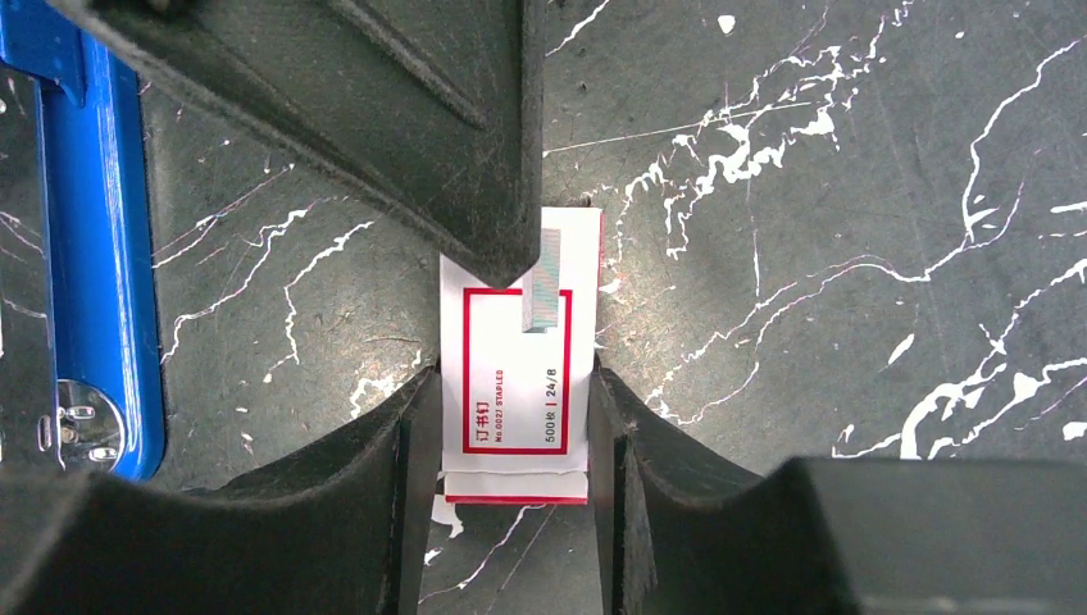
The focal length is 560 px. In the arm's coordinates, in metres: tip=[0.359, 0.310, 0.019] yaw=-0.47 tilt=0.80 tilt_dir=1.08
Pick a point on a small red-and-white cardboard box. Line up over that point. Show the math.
Small red-and-white cardboard box: pixel (514, 370)
Spot straight below the gripper: (515, 378)
Offset right in the picture ≈ 0.000 m
Offset up in the picture ≈ 0.004 m
Picture right, in the arm's axes = (cos(yaw), sin(yaw)) = (cos(-0.47), sin(-0.47)) = (0.892, -0.453)
Picture up, in the arm's axes = (-sin(yaw), cos(yaw)) = (0.453, 0.892)
Move = offset right × picture right + offset up × picture up = 0.000 × (0.892, -0.453) + 0.004 × (0.453, 0.892) = (0.002, 0.004) m
Goal = tip + move = (0.359, 0.310) + (0.002, 0.004) = (0.361, 0.314) m
Distance to move = √(0.002² + 0.004²) = 0.004 m
Already lined up (within 0.02 m)? 0.004 < 0.02, so yes
